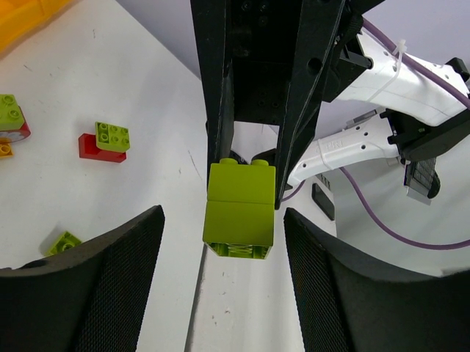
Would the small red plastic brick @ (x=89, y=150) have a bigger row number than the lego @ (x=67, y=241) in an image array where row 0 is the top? no
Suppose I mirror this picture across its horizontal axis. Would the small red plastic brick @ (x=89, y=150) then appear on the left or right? left
